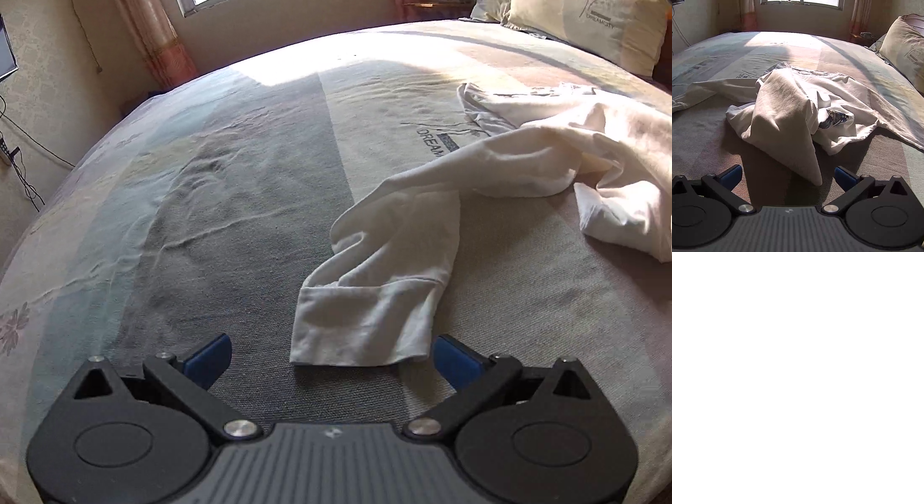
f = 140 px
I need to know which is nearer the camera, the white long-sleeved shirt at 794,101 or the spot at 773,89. the white long-sleeved shirt at 794,101
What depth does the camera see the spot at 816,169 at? 18.8 cm
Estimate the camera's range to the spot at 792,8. 185.7 cm
